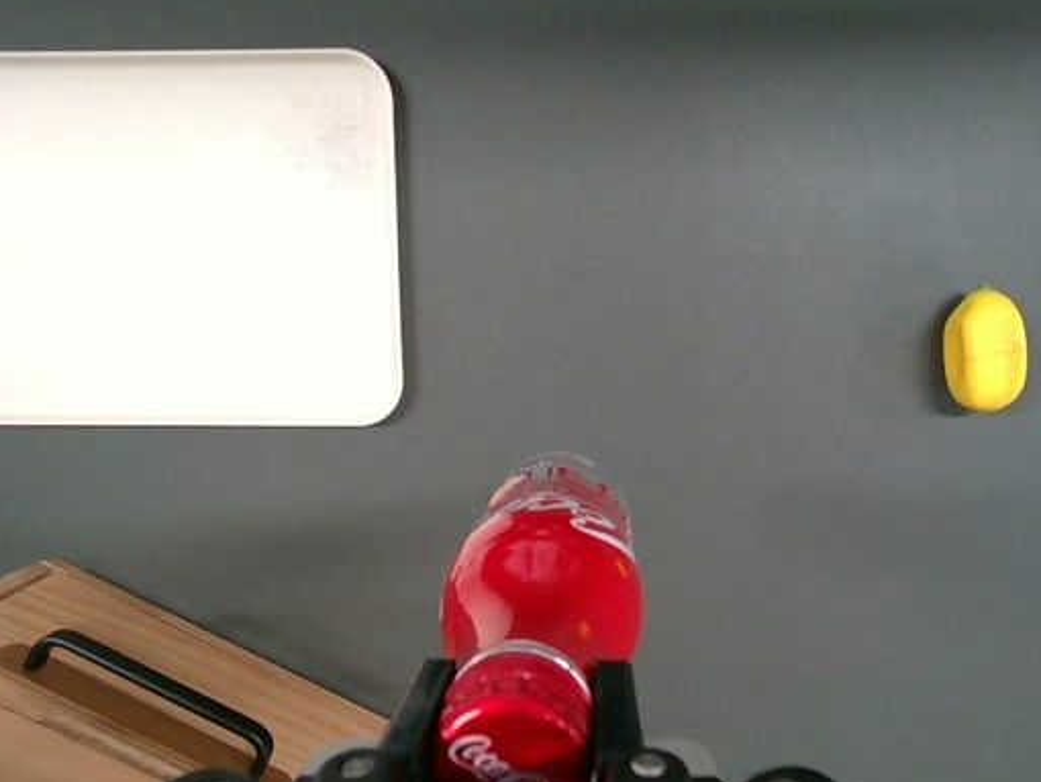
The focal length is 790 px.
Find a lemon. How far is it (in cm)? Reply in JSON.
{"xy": [986, 354], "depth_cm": 53.8}
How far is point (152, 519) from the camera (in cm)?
62.0
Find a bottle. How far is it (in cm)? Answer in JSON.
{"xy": [541, 603], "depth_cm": 17.3}
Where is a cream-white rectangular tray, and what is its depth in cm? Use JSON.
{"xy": [152, 239], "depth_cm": 58.0}
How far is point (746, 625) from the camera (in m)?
0.626
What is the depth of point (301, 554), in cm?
62.2
